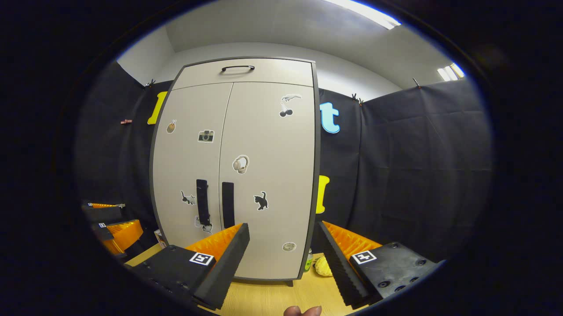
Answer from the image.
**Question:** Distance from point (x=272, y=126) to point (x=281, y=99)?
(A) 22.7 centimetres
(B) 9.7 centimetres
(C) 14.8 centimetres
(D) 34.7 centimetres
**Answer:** B

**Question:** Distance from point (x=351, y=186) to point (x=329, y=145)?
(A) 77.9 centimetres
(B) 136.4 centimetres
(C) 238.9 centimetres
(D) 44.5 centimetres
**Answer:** D

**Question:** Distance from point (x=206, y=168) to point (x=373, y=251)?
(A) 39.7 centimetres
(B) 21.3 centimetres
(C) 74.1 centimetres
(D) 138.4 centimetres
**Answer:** A

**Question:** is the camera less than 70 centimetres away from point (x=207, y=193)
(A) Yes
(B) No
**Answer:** A

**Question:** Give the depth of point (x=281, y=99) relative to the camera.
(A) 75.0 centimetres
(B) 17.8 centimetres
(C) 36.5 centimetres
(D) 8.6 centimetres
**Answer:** C

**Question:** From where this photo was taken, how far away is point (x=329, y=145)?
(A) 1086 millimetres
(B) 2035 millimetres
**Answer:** A

